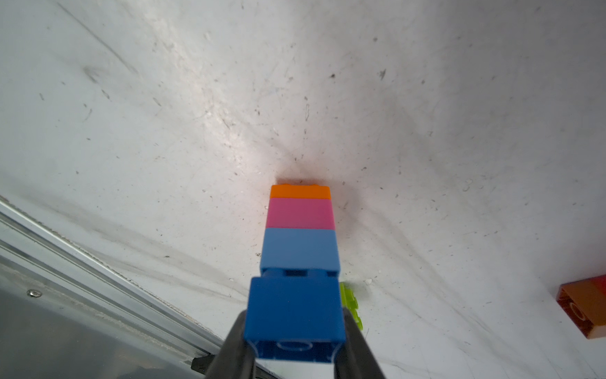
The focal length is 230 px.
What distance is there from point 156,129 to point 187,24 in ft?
0.151

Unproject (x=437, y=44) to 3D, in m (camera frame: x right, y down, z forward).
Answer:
(0.050, -0.051, 0.090)

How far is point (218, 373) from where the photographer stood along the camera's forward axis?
6.3 centimetres

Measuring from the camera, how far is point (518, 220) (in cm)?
15.5

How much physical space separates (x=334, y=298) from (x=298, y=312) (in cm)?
1.2

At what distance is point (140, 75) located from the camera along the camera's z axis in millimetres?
91

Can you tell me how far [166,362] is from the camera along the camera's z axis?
307 millimetres

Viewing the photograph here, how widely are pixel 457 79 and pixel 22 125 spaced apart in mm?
192

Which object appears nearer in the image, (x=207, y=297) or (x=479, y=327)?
(x=207, y=297)

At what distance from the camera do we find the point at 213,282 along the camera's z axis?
7.53 inches

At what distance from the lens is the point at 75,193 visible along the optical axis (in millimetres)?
127

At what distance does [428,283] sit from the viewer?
7.93 inches

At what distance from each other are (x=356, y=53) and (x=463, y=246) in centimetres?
15.0

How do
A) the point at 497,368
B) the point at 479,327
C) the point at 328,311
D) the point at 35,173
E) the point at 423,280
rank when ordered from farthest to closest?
the point at 497,368
the point at 479,327
the point at 423,280
the point at 35,173
the point at 328,311

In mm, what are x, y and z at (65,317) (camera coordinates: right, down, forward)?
(-234, 118, 217)

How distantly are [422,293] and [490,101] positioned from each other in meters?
0.165

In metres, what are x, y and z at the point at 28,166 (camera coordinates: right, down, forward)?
(-0.143, -0.011, 0.114)

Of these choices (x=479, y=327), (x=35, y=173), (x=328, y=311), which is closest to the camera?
(x=328, y=311)

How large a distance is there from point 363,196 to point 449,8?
83 millimetres

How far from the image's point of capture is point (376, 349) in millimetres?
304

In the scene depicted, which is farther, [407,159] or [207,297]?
[207,297]

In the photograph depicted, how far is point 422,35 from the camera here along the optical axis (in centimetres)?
8.8

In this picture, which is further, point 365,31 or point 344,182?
point 344,182
